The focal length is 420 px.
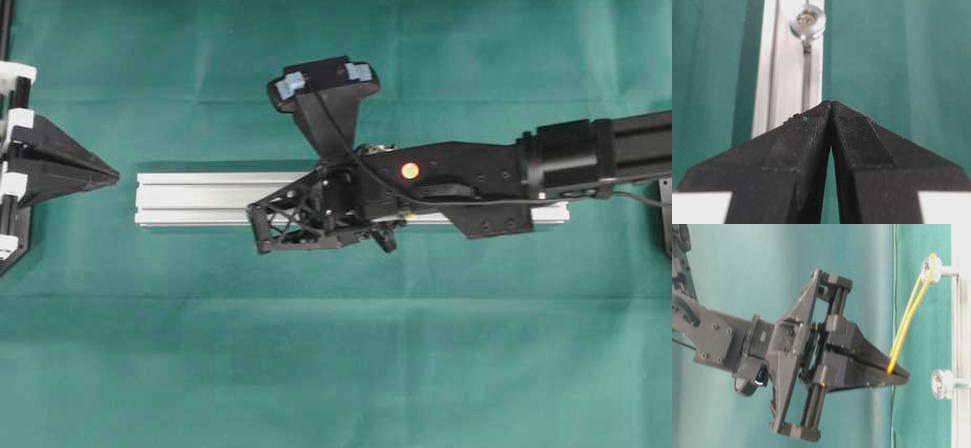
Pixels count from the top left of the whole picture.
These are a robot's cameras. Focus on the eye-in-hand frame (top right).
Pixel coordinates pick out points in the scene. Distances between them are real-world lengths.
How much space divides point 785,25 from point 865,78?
78mm

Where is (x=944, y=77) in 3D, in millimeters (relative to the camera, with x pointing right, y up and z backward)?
(100, 28, -342)

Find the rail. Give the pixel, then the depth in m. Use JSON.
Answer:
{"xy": [786, 71], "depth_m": 0.330}

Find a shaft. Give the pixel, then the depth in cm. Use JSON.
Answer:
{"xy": [807, 22], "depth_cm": 32.1}

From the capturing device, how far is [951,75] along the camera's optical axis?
343 mm

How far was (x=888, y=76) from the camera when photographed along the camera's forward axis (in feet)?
1.115

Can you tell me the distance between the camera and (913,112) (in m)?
0.328

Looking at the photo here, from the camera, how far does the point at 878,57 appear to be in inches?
13.65

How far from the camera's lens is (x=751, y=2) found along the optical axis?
363 mm

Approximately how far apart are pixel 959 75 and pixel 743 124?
6.96 inches

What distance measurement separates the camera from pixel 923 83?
0.339m

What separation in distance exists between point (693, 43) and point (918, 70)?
0.605ft

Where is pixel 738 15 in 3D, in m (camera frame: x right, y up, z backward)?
(-0.071, 0.082, -0.358)

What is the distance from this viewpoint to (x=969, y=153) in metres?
0.319

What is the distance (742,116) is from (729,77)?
35 mm

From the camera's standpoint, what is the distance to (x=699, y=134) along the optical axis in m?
0.323
